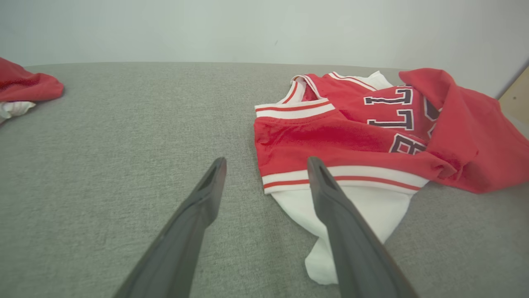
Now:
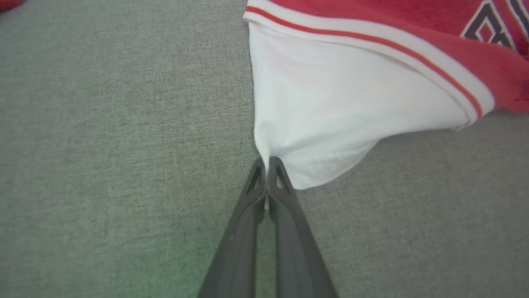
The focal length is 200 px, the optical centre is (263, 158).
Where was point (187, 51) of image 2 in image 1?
[174, 133]
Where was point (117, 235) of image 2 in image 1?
[112, 243]
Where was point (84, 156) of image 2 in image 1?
[97, 193]
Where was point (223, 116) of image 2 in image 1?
[193, 170]
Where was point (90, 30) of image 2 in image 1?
[111, 119]
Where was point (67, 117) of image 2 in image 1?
[89, 170]
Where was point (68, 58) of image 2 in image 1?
[94, 135]
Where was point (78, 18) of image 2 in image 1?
[103, 111]
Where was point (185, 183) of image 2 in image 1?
[164, 210]
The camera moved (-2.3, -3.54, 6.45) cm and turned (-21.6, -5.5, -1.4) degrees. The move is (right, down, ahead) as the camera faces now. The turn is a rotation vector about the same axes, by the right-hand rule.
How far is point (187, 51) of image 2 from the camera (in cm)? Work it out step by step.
Match in image 1: (174, 133)
Lens distortion: small
Without the rotation = (174, 133) rotated by (21.6, 5.5, 1.4) degrees = (188, 49)
Shift in y = 49 - 51 = -2 px, too small to triangulate
Depth by eye ≈ 12.7 cm
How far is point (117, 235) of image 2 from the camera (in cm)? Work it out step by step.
Match in image 1: (112, 243)
Lens distortion: small
Without the rotation = (112, 243) rotated by (21.6, 5.5, 1.4) degrees = (149, 158)
Shift in y = 158 - 235 = -77 px
Pixels from centre = 158 - 158 = 0 px
Depth = (focal length · move down - pixels from centre · move ahead) / shift = (200 · (-3.54) - 0 · 6.45) / (-77) = (-708 - 0) / (-77) = -708 / (-77) = 9.2 cm
